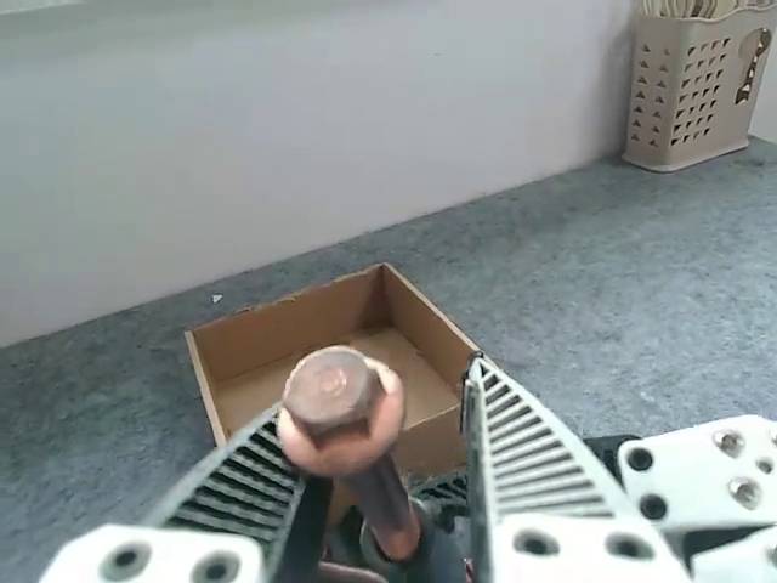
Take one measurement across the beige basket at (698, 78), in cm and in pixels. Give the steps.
Real size ≈ 12.7 cm
Opposite edges: (631, 77), (759, 90)
Apparent size = √((759 - 631)² + (90 - 77)²) = 129 px
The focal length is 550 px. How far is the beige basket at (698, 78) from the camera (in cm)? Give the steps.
Distance = focal length × real size / apparent size = 550 × 12.7 / 129 = 54.1 cm
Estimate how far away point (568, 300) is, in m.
0.44
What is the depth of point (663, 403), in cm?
34.0
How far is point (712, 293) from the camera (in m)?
0.43
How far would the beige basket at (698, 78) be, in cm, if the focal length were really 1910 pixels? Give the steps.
Distance = focal length × real size / apparent size = 1910 × 12.7 / 129 = 188.0 cm
